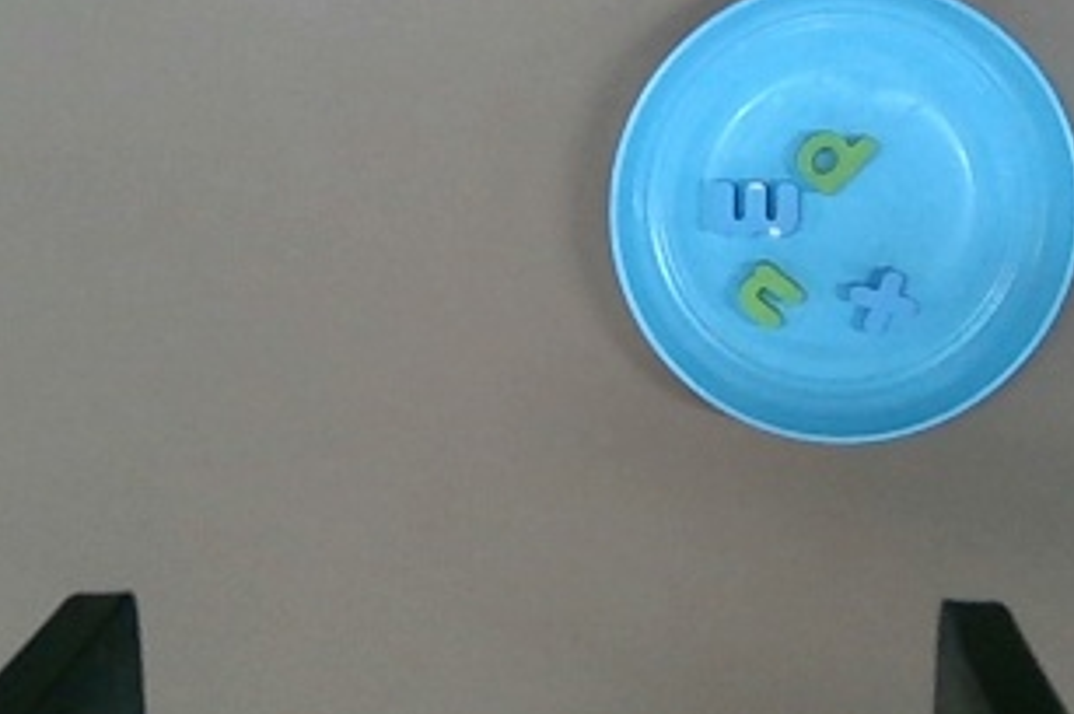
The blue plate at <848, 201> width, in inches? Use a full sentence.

To fit around the blue plate at <848, 201>, the fingers should spread 7.9 in.

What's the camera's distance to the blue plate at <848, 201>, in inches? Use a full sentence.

The camera's distance to the blue plate at <848, 201> comes out to 23.4 in.

